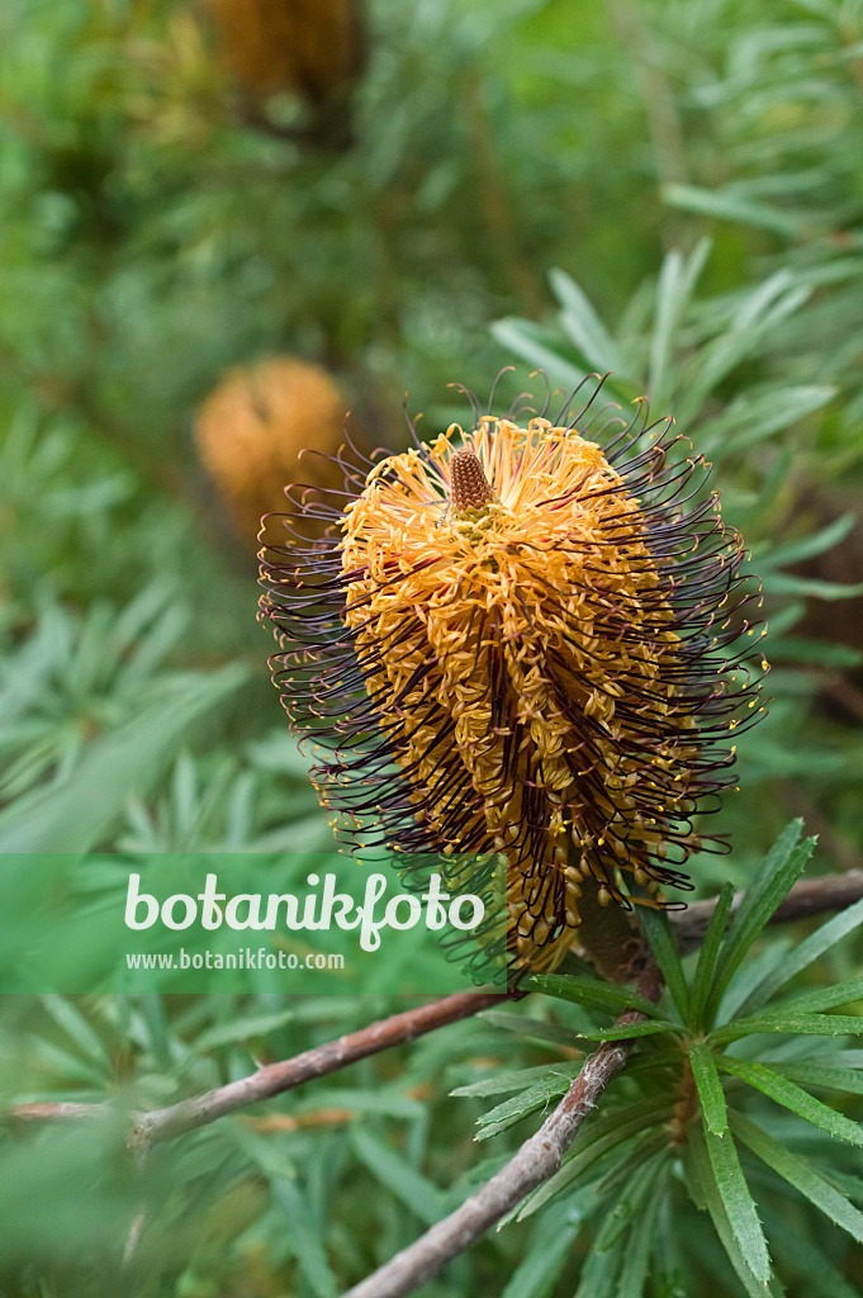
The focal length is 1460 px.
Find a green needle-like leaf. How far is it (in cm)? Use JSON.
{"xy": [760, 904], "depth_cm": 27.6}
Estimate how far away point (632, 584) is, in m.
0.271
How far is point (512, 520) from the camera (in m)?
0.273
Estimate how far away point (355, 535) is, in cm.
28.4
